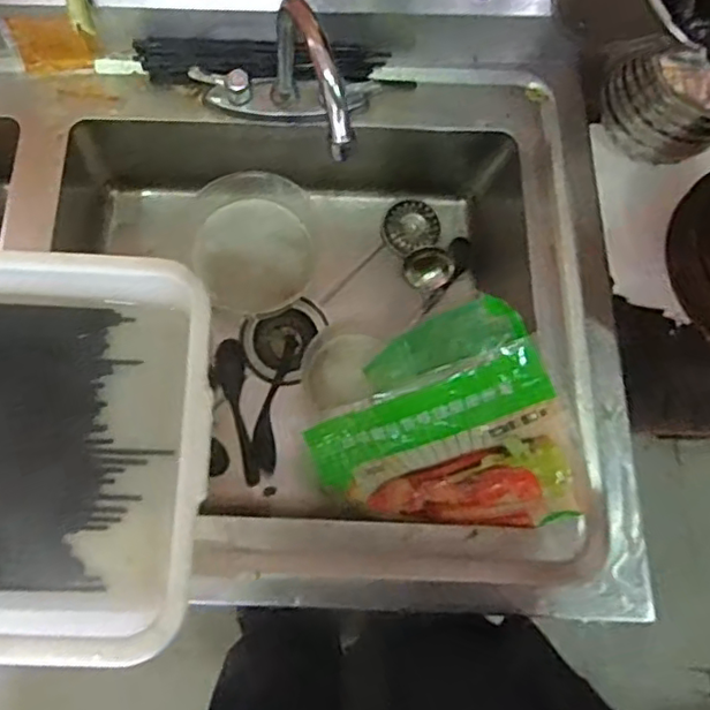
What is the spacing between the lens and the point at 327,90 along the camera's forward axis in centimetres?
49.1

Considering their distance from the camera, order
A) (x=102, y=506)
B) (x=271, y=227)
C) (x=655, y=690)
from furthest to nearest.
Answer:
1. (x=655, y=690)
2. (x=271, y=227)
3. (x=102, y=506)

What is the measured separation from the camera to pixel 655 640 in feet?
4.659

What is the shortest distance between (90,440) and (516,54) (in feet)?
1.978

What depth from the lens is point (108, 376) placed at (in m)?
0.625

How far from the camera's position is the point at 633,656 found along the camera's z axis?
1432mm

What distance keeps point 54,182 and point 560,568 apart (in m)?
0.613

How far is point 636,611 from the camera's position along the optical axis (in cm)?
65.6

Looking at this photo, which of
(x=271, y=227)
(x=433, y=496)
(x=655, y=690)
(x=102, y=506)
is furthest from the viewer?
(x=655, y=690)

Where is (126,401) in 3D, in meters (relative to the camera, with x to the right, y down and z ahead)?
(-0.216, 0.041, 0.626)

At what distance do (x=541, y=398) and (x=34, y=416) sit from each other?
1.519 ft

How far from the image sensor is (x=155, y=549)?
595 mm

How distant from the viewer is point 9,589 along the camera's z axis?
0.573m

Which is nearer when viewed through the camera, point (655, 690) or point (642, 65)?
point (642, 65)

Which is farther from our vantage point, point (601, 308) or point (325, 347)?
point (325, 347)

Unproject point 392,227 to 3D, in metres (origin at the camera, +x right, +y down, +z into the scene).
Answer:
(0.046, -0.170, 0.876)

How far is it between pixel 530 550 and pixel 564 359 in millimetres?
176

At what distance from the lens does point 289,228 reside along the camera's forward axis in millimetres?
826

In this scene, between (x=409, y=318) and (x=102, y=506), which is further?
(x=409, y=318)

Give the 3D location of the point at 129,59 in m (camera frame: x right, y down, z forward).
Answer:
(-0.250, -0.327, 0.681)

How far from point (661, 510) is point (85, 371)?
1.194 m

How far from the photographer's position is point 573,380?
0.683 m

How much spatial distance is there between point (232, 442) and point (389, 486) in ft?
0.723
